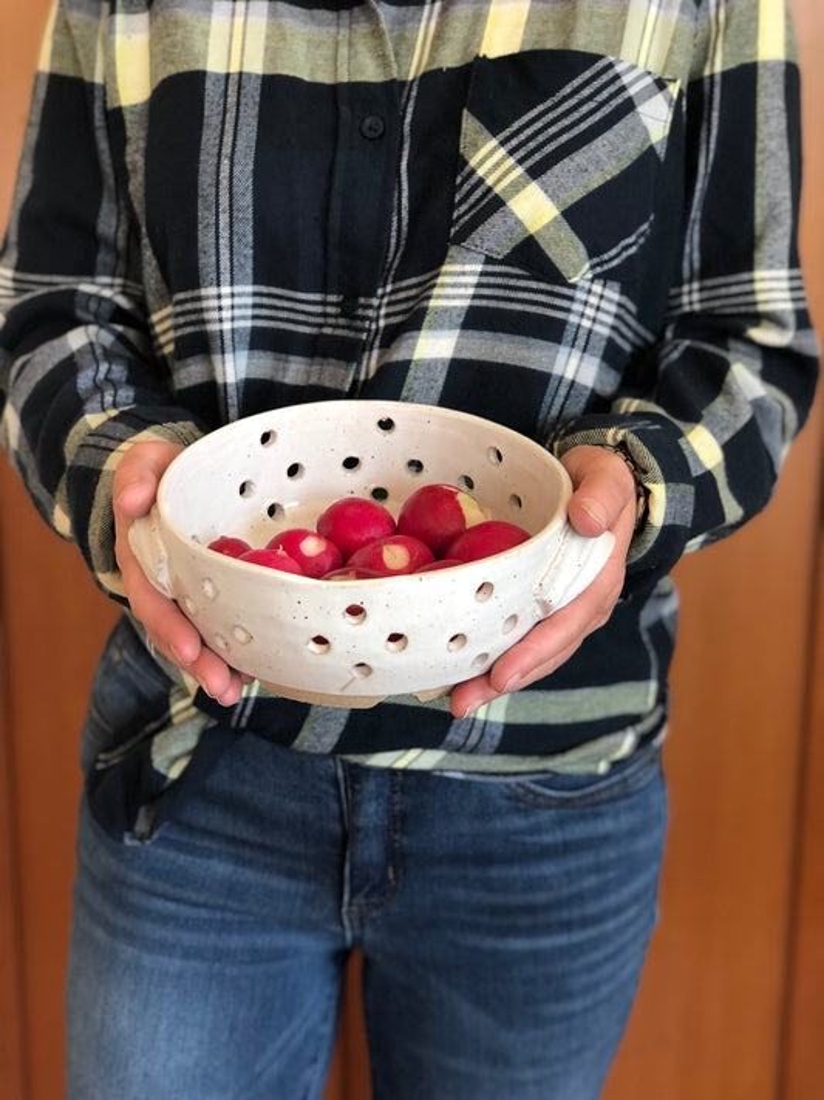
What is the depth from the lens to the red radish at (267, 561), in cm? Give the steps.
Edge pixels: (239, 556), (302, 571)
Actual span across the view ≈ 3.1 cm
Apparent span = √((302 - 239)² + (571 - 556)²) = 65 px
Focal length ≈ 1080 px
Distance from the camera = focal length · actual span / apparent span = 1080 · 3.1 / 65 = 51.5 cm
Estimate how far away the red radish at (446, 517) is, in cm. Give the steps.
Edge pixels: (403, 535), (455, 487)
Actual span across the view ≈ 3.9 cm
Apparent span = √((455 - 403)² + (535 - 487)²) = 71 px
Distance from the camera = focal length · actual span / apparent span = 1080 · 3.9 / 71 = 59.3 cm
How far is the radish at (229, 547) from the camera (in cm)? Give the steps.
Edge pixels: (211, 542), (250, 552)
Actual span across the view ≈ 2.1 cm
Apparent span = √((250 - 211)² + (552 - 542)²) = 40 px
Distance from the camera = focal length · actual span / apparent span = 1080 · 2.1 / 40 = 56.7 cm
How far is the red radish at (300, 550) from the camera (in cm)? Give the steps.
Edge pixels: (281, 532), (335, 571)
Actual span across the view ≈ 3.6 cm
Apparent span = √((335 - 281)² + (571 - 532)²) = 67 px
Distance from the camera = focal length · actual span / apparent span = 1080 · 3.6 / 67 = 58.0 cm
